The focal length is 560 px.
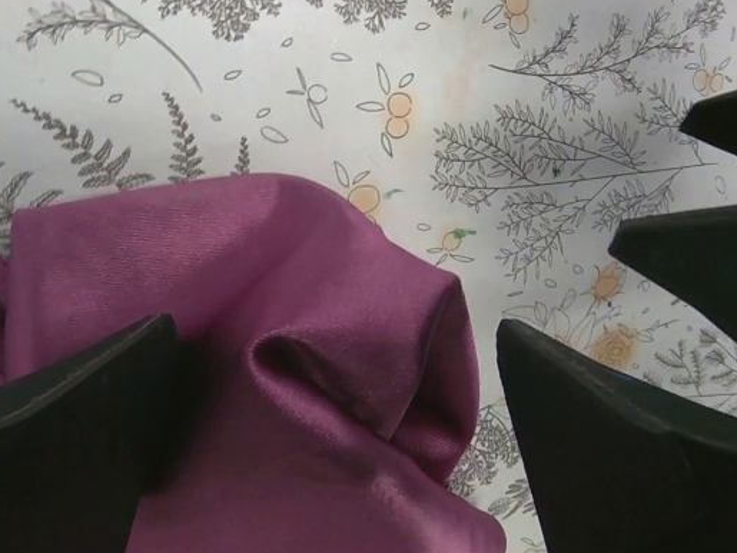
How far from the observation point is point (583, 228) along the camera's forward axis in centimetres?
25.4

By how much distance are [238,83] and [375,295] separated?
0.090 metres

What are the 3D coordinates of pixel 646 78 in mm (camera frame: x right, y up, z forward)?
(120, 86, 245)

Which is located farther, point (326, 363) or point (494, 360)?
point (494, 360)

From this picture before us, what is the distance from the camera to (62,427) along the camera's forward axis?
0.292 ft

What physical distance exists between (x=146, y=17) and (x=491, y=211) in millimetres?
146

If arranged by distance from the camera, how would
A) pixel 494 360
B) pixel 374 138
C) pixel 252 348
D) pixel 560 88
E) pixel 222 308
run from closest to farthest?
pixel 252 348, pixel 222 308, pixel 374 138, pixel 560 88, pixel 494 360

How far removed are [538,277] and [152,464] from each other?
7.03 inches

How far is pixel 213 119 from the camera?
0.593 ft

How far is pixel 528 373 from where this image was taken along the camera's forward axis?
0.128 metres

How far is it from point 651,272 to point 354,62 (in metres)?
0.117

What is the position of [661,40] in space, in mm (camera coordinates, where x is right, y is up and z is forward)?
(125, 101, 242)

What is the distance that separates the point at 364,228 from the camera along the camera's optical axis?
161 mm

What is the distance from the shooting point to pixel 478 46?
0.210 m

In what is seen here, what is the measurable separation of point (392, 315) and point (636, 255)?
75 mm

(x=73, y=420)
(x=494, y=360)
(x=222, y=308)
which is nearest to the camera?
(x=73, y=420)

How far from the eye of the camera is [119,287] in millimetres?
146

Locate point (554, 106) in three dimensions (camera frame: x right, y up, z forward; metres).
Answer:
(0.076, 0.069, 0.231)

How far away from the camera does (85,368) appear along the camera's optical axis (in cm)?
10.2

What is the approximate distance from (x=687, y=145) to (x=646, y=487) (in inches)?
9.13

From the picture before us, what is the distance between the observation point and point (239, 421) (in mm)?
137

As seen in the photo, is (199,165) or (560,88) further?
(560,88)

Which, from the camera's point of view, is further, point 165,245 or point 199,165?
point 199,165
